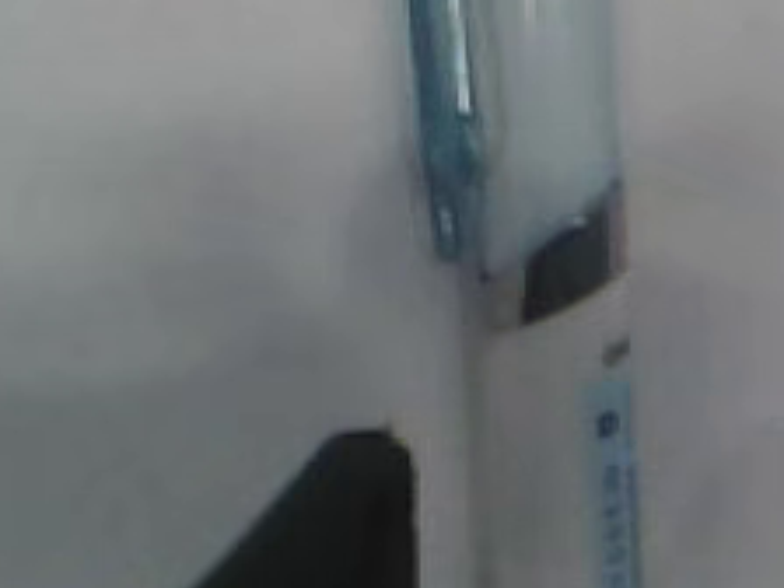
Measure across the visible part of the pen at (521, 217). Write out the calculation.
True size: about 1.5 cm
Edges: (431, 223), (620, 212)
Size in the image = sqrt((620 - 431)^2 + (223 - 212)^2) = 189 px
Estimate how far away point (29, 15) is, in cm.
12.8
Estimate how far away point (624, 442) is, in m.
0.132
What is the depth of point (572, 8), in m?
0.123
